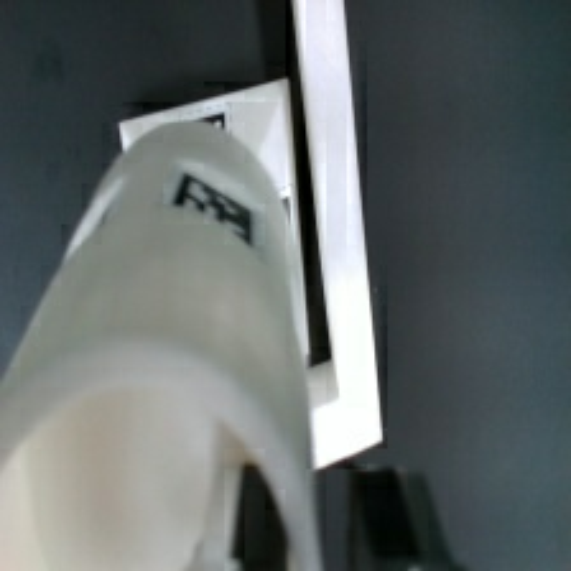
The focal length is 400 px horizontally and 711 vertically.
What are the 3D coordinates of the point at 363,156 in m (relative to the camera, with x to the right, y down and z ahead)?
(0.041, -0.039, 0.225)

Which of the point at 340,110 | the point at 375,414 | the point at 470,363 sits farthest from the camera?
the point at 470,363

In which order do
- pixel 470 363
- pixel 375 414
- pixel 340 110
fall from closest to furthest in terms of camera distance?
pixel 340 110
pixel 375 414
pixel 470 363

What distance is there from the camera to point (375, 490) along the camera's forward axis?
84 millimetres

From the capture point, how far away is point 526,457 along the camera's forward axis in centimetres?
26.3

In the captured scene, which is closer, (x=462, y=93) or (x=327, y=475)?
(x=462, y=93)

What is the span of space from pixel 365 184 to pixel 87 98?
5.93 inches

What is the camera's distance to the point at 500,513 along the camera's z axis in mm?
268

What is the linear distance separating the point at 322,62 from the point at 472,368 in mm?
146

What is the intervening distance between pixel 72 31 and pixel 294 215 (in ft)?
0.406

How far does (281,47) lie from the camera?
21.3 centimetres

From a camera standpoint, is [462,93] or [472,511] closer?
[462,93]

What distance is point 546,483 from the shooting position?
0.267 meters

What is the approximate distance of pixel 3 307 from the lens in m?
0.225

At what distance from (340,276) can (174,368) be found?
0.150 metres

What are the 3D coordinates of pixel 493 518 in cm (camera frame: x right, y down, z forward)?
(13.5, 8.9, 26.8)

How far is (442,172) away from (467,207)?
0.020 m

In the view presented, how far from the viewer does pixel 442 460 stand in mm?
259

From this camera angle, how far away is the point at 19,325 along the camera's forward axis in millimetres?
227

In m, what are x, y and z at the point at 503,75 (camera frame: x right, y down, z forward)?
(0.118, -0.064, 0.224)

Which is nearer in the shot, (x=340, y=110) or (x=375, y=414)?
(x=340, y=110)

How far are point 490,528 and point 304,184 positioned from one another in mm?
183

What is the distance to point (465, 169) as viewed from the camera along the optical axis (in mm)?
231
